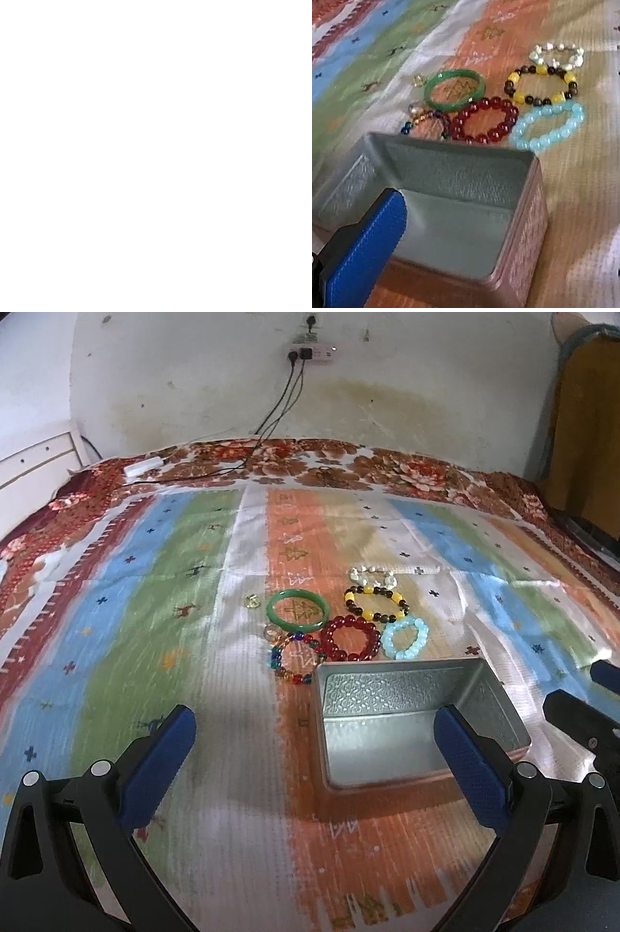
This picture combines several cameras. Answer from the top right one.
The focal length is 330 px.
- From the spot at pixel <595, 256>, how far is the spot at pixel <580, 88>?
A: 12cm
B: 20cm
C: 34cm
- B: 20cm
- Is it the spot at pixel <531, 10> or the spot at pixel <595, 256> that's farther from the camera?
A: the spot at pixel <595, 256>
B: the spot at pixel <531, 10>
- B: the spot at pixel <531, 10>
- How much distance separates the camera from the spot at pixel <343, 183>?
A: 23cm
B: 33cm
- A: 23cm
